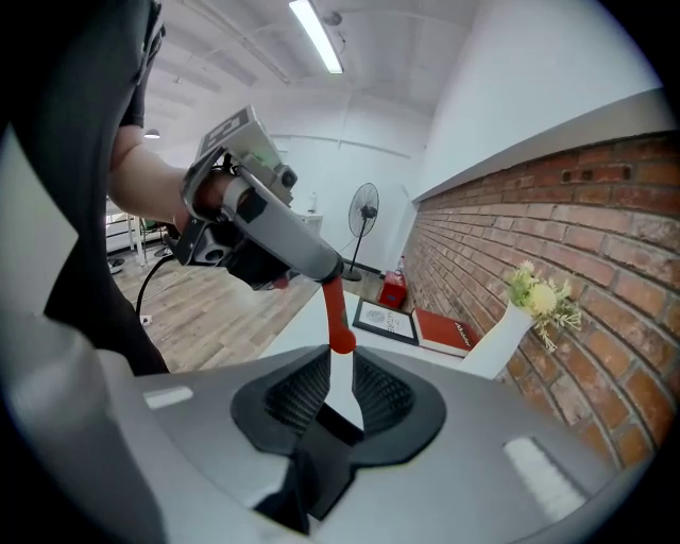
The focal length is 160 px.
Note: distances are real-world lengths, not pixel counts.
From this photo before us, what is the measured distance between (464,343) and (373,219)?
2.126 m

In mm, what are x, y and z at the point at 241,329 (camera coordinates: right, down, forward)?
(-750, 458, 1018)

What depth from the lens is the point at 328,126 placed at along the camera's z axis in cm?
225.0

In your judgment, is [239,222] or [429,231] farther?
[429,231]

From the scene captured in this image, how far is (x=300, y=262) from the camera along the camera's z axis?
9.2 cm

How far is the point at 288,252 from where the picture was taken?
0.299 feet

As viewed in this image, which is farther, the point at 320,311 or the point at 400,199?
the point at 400,199

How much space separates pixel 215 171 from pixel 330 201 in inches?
110.43

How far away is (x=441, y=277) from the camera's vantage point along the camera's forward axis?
35.82 inches

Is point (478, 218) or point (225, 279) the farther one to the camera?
point (225, 279)

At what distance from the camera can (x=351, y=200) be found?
8.466 feet

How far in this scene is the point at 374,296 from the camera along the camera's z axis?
7.161ft

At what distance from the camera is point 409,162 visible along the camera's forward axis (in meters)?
2.143

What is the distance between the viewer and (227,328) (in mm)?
969

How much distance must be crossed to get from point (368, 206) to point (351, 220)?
341 mm

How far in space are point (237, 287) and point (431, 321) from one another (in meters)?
1.620

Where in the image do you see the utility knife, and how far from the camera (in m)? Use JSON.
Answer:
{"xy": [334, 309], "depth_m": 0.101}

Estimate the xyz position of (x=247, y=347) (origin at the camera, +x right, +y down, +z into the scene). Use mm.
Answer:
(-650, 540, 914)
